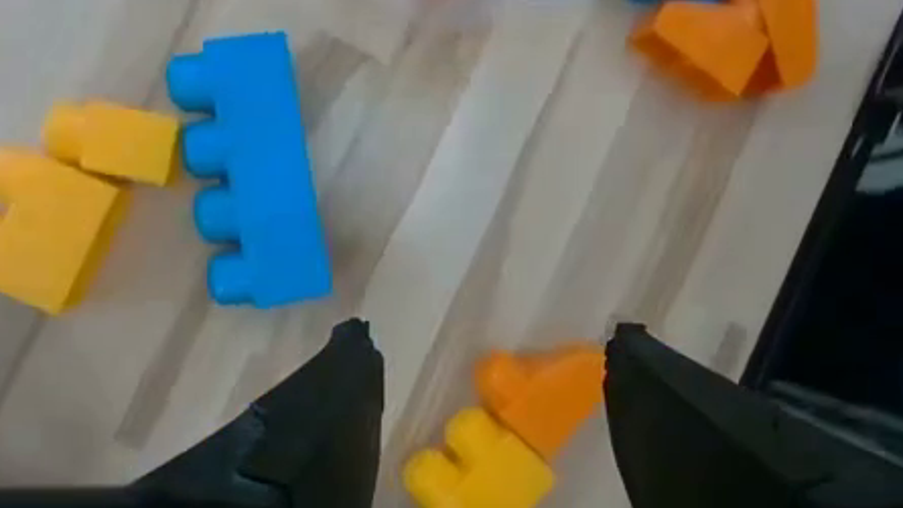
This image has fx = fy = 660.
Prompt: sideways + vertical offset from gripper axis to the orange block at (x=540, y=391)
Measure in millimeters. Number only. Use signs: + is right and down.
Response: 44, 138

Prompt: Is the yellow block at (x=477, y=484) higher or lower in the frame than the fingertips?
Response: lower

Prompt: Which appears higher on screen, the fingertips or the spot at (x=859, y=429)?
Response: the fingertips

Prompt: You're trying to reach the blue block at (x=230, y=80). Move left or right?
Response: left

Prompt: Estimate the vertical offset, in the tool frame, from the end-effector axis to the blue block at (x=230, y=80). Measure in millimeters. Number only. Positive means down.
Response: -20

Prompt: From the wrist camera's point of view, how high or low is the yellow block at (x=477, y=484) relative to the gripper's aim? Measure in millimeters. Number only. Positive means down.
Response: 180

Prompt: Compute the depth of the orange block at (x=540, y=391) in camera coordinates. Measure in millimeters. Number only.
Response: 345

